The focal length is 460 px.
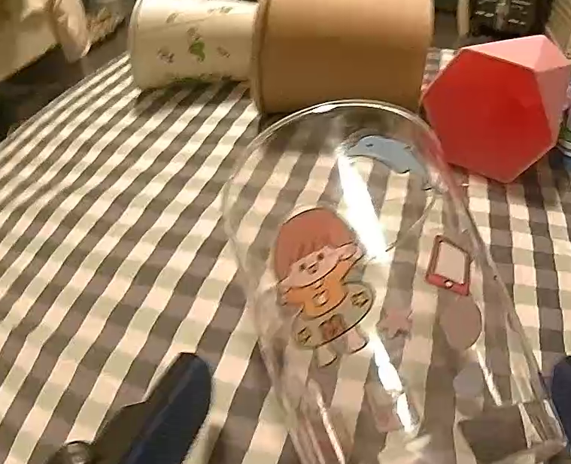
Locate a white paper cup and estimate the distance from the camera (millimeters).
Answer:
(187,38), 271 millimeters

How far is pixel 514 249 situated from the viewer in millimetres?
175

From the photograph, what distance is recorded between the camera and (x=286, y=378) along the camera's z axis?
0.102 metres

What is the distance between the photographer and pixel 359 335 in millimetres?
94

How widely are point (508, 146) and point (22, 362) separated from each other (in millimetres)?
229

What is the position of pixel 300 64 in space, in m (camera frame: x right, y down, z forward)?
(0.005, -0.085, 0.226)

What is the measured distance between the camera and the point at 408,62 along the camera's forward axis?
0.717 ft

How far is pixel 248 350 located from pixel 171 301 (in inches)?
1.47

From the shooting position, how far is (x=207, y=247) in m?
0.189

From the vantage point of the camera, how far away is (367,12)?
21.4cm

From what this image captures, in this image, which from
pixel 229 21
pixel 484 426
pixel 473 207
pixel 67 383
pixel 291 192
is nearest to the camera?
pixel 484 426

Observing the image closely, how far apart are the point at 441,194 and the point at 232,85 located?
230mm

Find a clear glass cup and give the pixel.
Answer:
(390, 305)

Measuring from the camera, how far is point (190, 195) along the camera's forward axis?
0.709 feet

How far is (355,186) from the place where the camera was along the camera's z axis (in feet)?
0.371

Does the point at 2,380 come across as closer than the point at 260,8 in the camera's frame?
Yes

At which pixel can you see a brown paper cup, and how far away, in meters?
(338, 50), 0.220 meters

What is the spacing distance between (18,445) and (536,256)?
0.210 metres

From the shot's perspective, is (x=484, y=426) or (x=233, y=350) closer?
(x=484, y=426)

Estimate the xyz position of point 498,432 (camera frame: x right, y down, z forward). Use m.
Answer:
(0.040, 0.040, 0.078)

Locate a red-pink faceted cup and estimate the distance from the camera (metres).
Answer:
(496, 110), 0.193 metres
